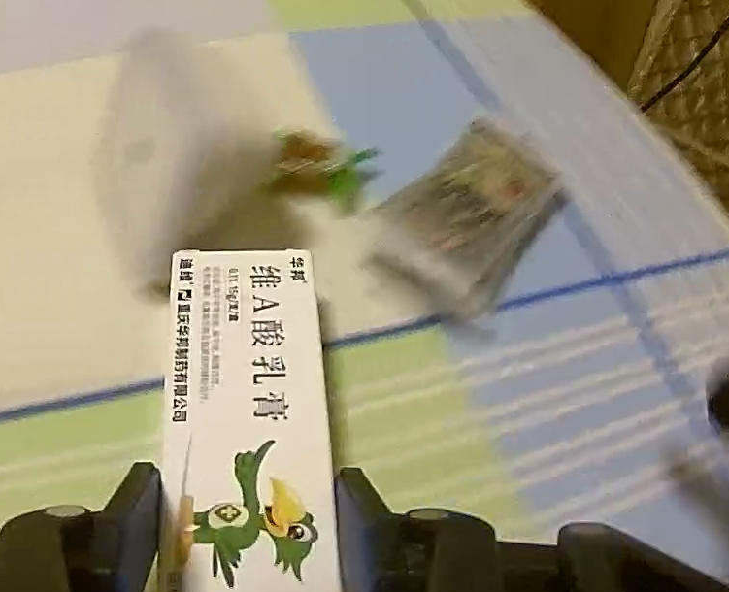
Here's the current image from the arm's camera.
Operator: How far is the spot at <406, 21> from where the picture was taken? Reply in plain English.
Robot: From the viewpoint of this photo, the spot at <406, 21> is 13.6 inches away.
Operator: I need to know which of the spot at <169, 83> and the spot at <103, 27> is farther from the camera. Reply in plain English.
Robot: Out of the spot at <169, 83> and the spot at <103, 27>, the one further from the camera is the spot at <103, 27>.
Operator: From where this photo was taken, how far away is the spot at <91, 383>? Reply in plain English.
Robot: Relative to the camera, the spot at <91, 383> sits at a depth of 7.6 inches.
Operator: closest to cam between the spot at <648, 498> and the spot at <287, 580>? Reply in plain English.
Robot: Of the spot at <648, 498> and the spot at <287, 580>, the camera is closer to the spot at <287, 580>.
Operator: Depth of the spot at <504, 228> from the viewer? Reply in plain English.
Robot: From the viewpoint of this photo, the spot at <504, 228> is 9.1 inches away.
